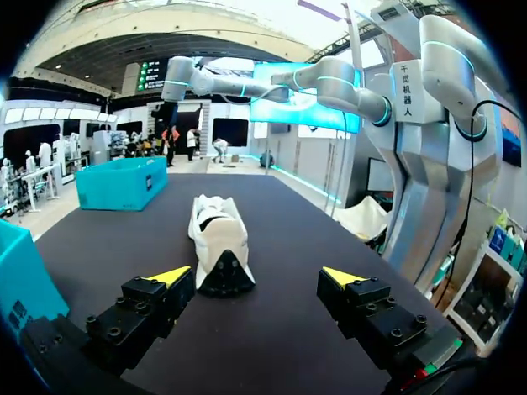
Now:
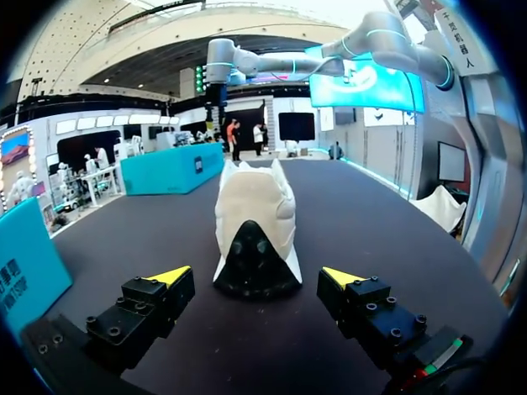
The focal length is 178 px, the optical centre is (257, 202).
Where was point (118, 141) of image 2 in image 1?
[57, 137]
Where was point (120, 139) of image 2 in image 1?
[59, 136]
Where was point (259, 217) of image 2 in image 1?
[232, 247]
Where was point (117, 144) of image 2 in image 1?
[56, 140]
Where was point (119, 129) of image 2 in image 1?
[60, 124]
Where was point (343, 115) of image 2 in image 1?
[277, 125]
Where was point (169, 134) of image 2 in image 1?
[105, 133]
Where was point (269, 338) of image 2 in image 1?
[244, 317]
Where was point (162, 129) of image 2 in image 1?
[99, 126]
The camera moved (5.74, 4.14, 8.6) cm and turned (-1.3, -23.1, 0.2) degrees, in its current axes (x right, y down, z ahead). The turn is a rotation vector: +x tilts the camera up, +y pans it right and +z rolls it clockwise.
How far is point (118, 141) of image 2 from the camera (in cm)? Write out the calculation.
Match in image 1: (57, 137)
Lens distortion: too large to triangulate
Depth ≈ 443.8 cm
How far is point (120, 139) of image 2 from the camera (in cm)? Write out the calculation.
Match in image 1: (59, 136)
Lens distortion: too large to triangulate
Depth ≈ 450.2 cm
